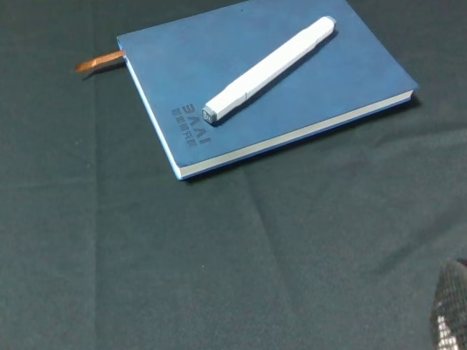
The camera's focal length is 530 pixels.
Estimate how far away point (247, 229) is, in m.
0.38
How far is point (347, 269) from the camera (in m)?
0.36
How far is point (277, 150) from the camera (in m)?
0.42
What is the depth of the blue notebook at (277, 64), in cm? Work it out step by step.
Physical size ≈ 20.8 cm
Edge pixels: (146, 109), (372, 33)
Size in pixels = sqrt((372 - 146)^2 + (109 - 33)^2) = 238 px
Depth = focal length * physical size / size in pixels = 530 * 20.8 / 238 = 46.3 cm
